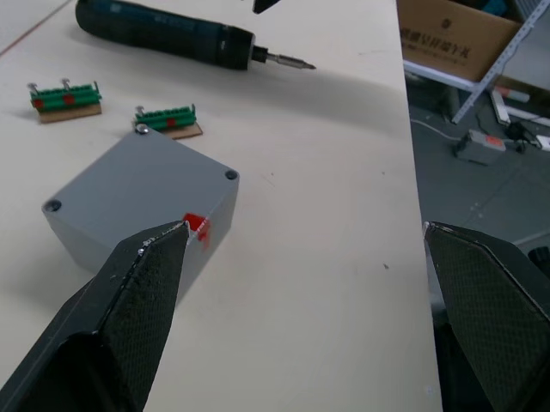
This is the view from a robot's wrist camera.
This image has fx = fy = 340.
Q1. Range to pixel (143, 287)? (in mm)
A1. Somewhere near 69 mm.

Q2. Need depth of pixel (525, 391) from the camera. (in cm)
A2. Estimated at 6.1 cm.

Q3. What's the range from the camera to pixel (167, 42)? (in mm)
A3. It's roughly 316 mm from the lens.

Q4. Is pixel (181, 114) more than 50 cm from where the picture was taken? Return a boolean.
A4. false

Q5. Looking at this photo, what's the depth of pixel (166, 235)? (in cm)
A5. Its depth is about 8.5 cm.

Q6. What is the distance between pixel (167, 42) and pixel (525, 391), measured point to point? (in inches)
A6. It comes to 13.7 in.

